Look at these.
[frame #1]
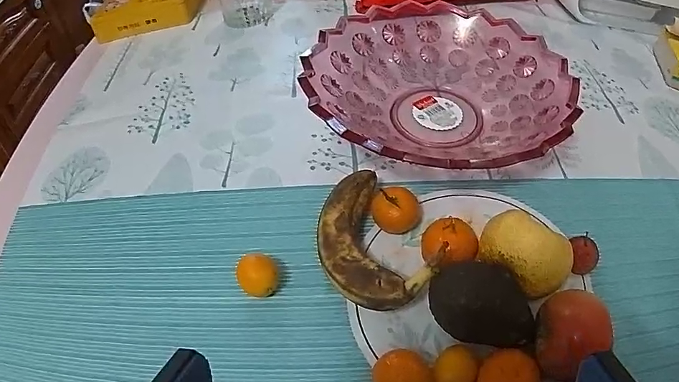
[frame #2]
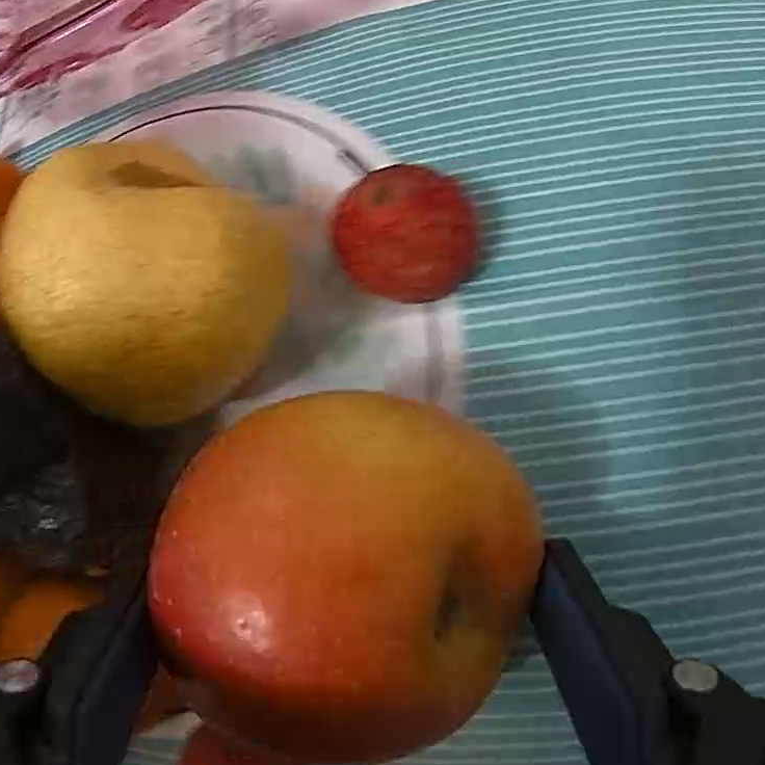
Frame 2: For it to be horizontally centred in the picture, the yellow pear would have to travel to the right.
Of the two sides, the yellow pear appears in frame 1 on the right.
